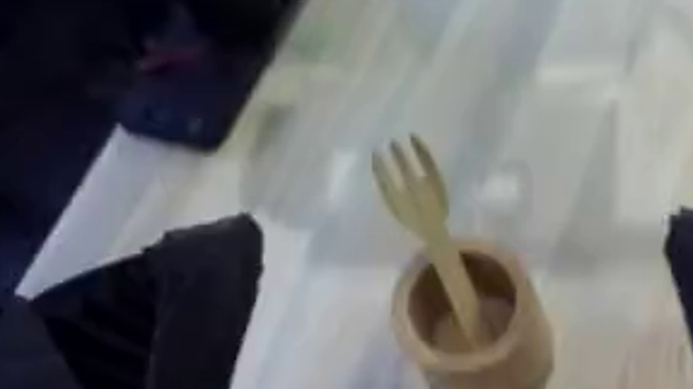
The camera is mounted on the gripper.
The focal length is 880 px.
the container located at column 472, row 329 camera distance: 0.37 meters
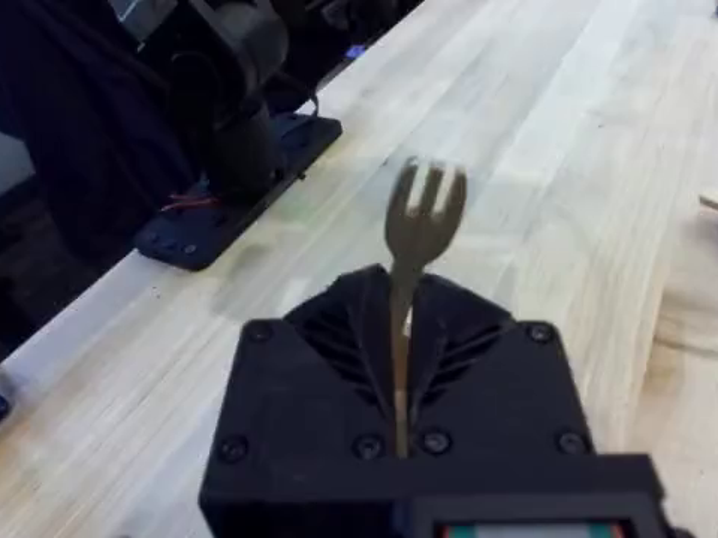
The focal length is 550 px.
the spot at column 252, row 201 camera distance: 0.43 meters
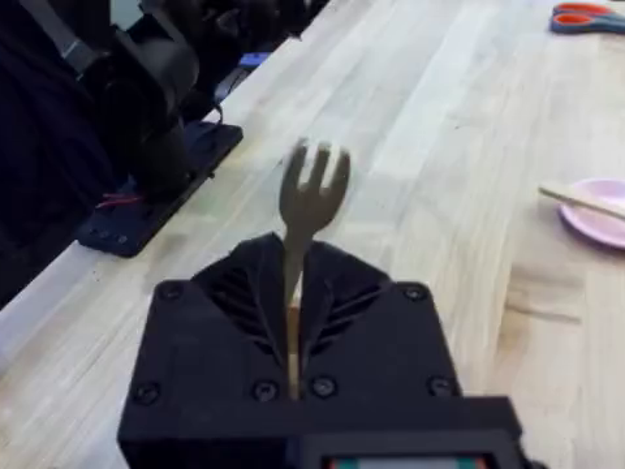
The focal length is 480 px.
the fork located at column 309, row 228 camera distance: 0.19 meters
